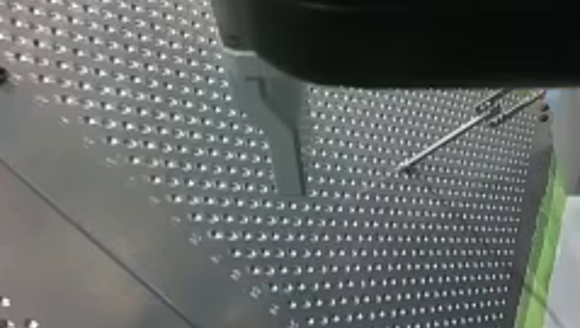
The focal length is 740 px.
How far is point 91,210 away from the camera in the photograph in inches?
19.53

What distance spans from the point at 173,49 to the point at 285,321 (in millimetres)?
238

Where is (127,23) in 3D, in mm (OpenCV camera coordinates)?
(-127, -111, 600)

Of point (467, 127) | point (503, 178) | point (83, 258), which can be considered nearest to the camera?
point (83, 258)

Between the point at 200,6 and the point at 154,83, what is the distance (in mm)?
114

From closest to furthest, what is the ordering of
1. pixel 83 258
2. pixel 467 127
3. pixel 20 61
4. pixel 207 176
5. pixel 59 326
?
pixel 59 326
pixel 83 258
pixel 20 61
pixel 207 176
pixel 467 127

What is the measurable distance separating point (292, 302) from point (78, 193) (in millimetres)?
179

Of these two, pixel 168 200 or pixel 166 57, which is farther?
pixel 166 57

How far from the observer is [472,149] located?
2.870ft

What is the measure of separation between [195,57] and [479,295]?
36.8 centimetres

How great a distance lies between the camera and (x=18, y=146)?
48.4 centimetres

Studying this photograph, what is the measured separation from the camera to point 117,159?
529mm

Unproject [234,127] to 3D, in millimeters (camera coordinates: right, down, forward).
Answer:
(-46, -30, 623)

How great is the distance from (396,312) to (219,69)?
0.859 feet

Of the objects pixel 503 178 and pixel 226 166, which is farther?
pixel 503 178

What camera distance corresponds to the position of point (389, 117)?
0.79 metres

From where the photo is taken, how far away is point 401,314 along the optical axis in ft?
2.12

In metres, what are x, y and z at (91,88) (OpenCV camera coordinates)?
(-0.140, -0.053, 0.543)

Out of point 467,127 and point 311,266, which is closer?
point 311,266

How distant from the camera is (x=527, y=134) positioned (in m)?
1.00

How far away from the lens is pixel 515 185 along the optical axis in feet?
2.97

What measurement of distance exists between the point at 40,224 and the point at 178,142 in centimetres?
13.5

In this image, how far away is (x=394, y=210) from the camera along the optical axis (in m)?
0.71
